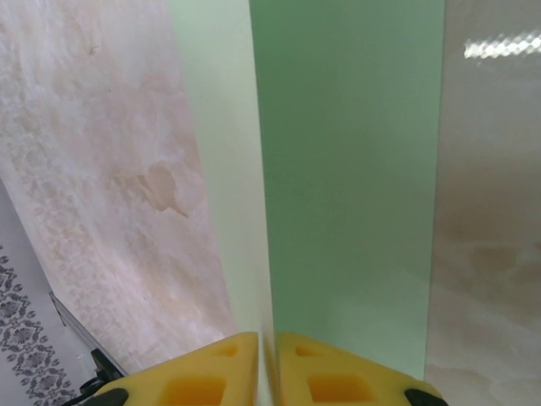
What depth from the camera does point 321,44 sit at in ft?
0.286

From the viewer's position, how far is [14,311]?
64.5 centimetres

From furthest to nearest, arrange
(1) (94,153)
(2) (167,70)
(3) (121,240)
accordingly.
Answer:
(3) (121,240) → (1) (94,153) → (2) (167,70)

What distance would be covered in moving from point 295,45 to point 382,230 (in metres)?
0.052

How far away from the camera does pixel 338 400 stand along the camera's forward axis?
71mm

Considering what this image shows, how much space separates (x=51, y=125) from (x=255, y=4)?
246 millimetres

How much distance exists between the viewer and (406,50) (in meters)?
0.080

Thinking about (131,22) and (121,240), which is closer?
(131,22)

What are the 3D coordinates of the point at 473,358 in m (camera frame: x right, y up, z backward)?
(0.055, -0.042, -0.100)

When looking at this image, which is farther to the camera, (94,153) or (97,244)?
(97,244)

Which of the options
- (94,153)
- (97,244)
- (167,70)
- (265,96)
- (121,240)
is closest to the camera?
(265,96)

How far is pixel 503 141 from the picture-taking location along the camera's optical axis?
76 millimetres

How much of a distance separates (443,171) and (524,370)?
5.3 centimetres

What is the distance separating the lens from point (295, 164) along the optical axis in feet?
0.344

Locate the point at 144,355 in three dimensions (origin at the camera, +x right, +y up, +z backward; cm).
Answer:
(-12.1, -14.6, -35.2)

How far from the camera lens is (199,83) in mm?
133

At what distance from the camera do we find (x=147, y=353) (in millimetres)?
338

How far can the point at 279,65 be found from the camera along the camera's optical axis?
0.315 feet

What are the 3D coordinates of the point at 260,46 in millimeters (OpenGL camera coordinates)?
(-3, 41, -98)

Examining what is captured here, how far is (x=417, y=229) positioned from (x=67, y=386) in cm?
85.6

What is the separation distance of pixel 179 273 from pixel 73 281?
32.1 cm

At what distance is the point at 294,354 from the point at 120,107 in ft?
0.523
